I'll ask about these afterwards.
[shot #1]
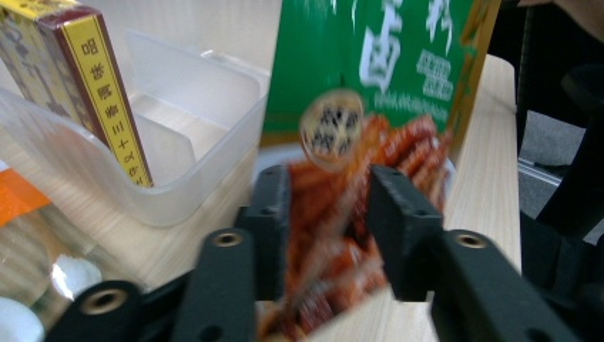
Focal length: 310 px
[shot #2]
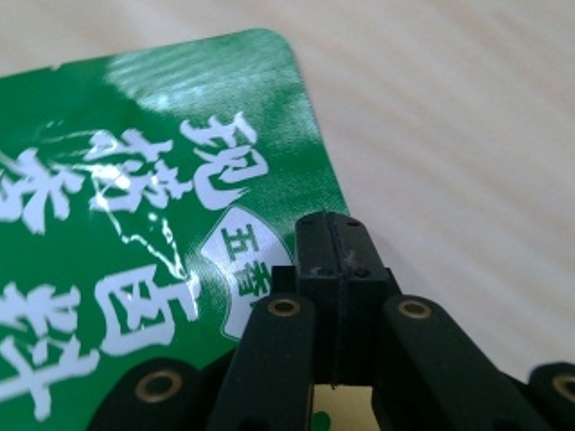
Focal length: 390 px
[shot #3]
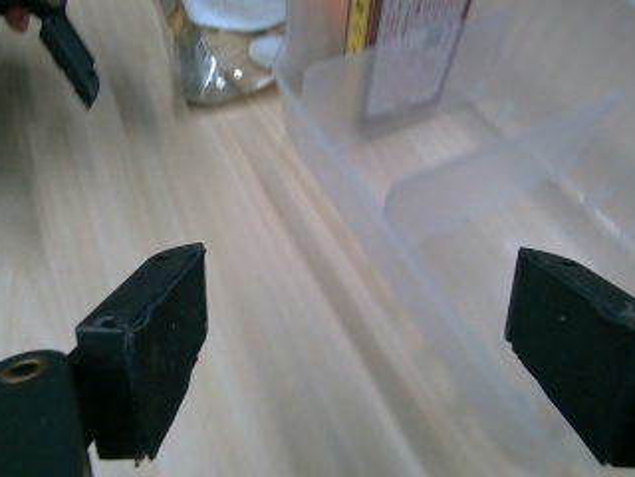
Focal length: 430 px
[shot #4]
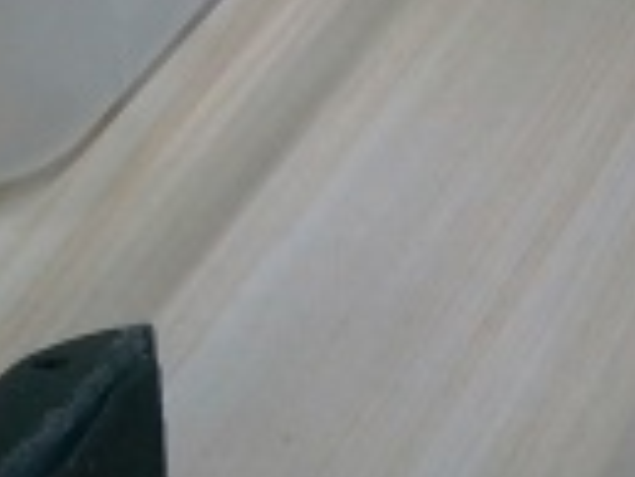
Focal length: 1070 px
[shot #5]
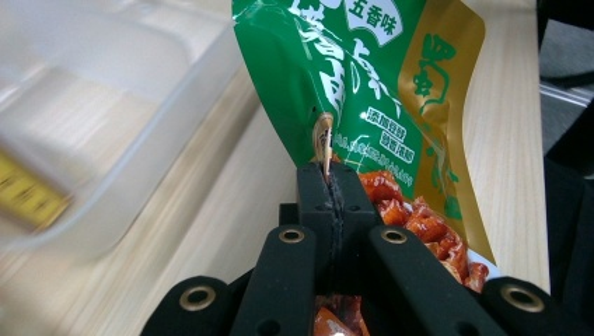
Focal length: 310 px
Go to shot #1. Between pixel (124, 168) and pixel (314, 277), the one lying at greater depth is pixel (124, 168).
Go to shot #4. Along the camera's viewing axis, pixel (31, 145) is 17.5 centimetres out.
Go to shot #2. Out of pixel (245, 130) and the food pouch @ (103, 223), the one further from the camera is pixel (245, 130).
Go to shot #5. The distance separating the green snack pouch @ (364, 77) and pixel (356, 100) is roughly 1.3 centimetres.
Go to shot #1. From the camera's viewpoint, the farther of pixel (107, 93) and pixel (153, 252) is pixel (153, 252).
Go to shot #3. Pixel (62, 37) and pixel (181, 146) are 7.9 centimetres apart.
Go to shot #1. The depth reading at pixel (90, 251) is 17.3 centimetres.
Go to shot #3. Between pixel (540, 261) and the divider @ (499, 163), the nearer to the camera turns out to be pixel (540, 261).
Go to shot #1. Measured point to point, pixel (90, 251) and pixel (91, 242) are 0.6 centimetres apart.
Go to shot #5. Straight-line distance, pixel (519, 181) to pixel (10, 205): 28.4 centimetres.
